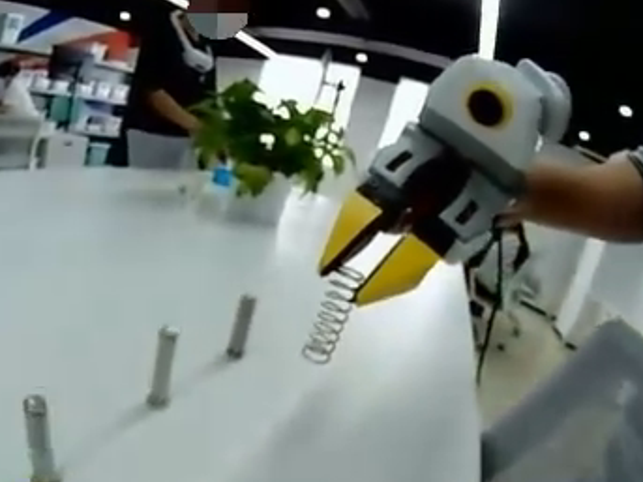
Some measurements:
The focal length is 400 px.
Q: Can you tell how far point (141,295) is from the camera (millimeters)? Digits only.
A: 384
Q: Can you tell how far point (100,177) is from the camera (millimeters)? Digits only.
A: 1033
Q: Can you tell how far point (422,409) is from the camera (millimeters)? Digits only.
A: 337
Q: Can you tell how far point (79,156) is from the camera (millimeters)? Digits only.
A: 2850
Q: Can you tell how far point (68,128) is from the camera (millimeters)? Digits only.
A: 3264
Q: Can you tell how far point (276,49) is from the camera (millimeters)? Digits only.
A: 5310
